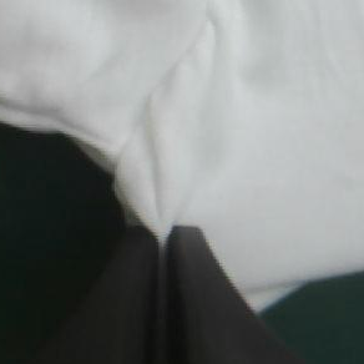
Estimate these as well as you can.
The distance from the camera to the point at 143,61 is 5in.
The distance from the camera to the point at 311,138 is 6in.
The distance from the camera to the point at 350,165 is 6in.
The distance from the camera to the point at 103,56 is 5in.
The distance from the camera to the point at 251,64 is 6in.
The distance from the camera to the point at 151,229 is 5in.
